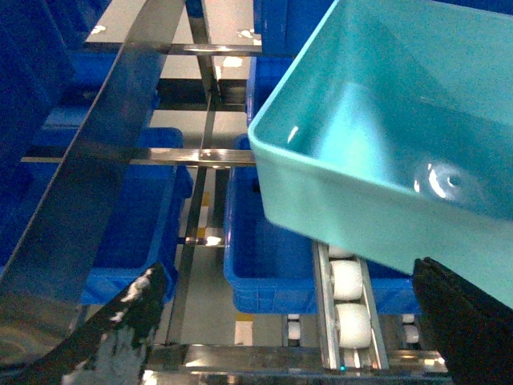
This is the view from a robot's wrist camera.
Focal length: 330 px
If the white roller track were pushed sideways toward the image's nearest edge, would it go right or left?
Right
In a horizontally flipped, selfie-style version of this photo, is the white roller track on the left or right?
Left
